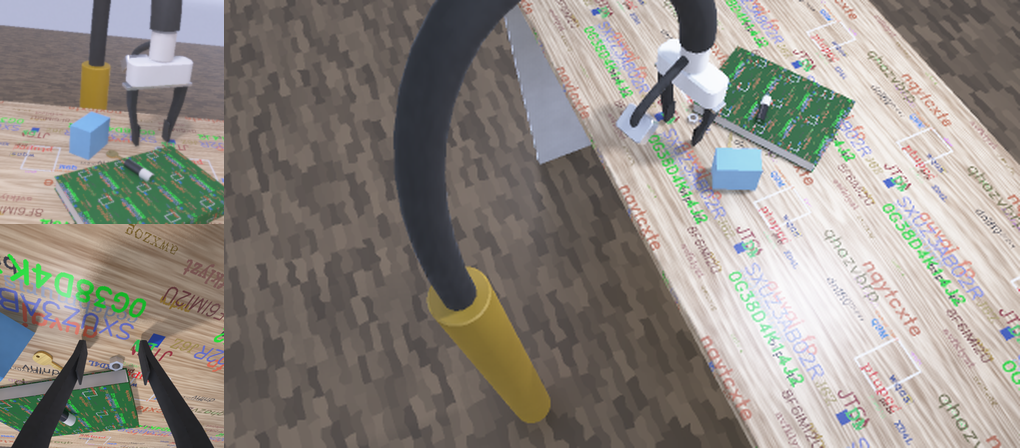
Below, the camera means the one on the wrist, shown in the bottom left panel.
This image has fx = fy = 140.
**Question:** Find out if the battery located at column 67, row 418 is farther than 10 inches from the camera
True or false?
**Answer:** False.

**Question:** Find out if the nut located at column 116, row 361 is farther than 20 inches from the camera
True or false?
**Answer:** False.

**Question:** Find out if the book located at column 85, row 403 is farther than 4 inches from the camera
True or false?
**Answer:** True.

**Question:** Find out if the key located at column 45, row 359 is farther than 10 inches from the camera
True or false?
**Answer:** False.

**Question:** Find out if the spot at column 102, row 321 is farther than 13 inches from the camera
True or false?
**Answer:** False.

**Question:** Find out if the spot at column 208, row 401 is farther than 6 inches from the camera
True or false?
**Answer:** True.

